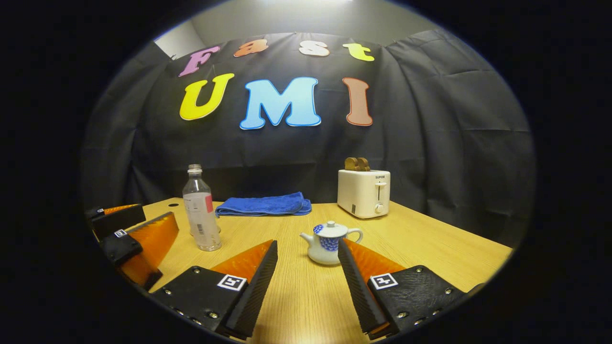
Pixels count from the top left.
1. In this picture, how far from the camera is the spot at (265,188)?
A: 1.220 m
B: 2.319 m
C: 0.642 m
C
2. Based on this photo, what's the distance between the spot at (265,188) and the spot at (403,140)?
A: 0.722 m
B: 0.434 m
A
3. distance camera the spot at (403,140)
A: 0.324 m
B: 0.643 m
B
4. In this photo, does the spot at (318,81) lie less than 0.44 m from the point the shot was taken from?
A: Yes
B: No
B
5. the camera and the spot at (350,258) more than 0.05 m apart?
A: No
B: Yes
B
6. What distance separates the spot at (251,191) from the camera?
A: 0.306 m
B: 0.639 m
B
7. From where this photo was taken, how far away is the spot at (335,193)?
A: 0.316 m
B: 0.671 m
B
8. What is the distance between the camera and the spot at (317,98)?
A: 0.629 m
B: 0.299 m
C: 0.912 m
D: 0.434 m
A
